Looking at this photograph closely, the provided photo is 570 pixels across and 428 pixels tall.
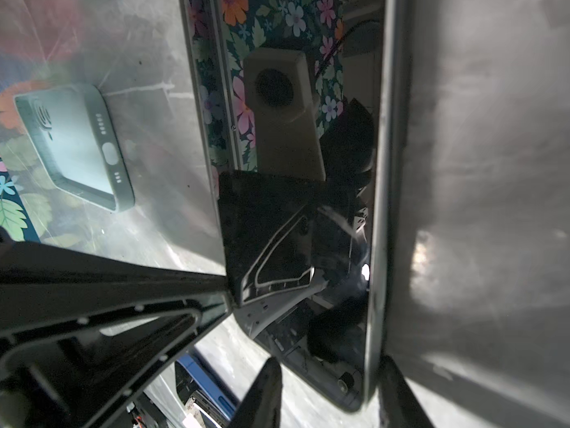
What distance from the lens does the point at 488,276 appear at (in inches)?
2.44

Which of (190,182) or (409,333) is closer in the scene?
(409,333)

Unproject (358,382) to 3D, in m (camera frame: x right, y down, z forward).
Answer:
(0.025, 0.052, 0.089)

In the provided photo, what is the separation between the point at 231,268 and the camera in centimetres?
11.8

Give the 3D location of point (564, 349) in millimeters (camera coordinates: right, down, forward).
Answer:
(65, 30, 55)

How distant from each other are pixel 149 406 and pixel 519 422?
101 mm

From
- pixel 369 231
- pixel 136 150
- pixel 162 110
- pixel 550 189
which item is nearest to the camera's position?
pixel 550 189

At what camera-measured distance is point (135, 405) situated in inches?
2.95

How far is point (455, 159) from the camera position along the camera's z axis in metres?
0.059

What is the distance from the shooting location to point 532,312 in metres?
0.057

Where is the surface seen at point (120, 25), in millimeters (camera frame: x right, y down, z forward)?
(-74, -81, 139)

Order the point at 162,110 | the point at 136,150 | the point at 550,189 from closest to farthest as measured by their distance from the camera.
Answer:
the point at 550,189 → the point at 162,110 → the point at 136,150

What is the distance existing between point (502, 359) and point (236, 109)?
0.107 metres

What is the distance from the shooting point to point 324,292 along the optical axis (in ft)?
0.314

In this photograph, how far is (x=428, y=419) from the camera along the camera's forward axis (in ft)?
0.201

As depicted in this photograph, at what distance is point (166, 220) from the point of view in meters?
0.178

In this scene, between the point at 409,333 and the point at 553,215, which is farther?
the point at 409,333

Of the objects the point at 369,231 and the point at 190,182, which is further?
the point at 190,182

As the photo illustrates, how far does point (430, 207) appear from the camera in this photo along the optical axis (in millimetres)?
67

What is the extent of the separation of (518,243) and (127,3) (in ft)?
0.547

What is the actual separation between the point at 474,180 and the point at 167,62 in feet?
0.408

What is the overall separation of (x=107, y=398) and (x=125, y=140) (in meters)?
0.127

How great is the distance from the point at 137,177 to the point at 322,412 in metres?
0.165
